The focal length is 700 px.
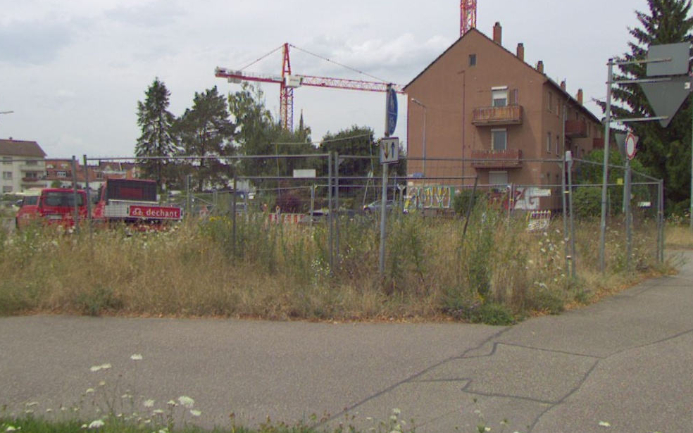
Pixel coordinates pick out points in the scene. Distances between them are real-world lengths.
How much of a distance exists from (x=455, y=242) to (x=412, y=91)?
42205 mm

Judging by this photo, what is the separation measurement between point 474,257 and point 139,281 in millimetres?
4188

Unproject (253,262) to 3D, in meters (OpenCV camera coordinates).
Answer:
(-1.28, 0.61, 9.51)

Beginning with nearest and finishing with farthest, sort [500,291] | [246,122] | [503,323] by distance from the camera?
[503,323] < [500,291] < [246,122]

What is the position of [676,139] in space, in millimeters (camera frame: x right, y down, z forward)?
(22077, -5048, 49984)

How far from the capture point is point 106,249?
1007 centimetres

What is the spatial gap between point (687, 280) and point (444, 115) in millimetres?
38318

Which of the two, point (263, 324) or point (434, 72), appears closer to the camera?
point (263, 324)

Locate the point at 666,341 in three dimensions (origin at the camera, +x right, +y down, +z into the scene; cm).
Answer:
(331, 126, 771)

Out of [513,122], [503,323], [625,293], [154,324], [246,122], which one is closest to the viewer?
[154,324]

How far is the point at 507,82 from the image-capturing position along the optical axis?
48.5m

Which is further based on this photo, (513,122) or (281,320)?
(513,122)

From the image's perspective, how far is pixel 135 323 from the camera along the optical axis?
7.66 metres

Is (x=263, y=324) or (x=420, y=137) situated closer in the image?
(x=263, y=324)

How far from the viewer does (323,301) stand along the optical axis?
843cm

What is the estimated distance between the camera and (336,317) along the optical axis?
8271mm

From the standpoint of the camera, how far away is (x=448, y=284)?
8963 millimetres

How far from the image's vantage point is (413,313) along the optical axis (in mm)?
8499

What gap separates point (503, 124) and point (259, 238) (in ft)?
133

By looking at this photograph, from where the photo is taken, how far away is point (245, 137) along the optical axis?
68455mm

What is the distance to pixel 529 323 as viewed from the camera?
331 inches

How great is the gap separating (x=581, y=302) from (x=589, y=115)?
2336 inches

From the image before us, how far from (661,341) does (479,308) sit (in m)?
1.91
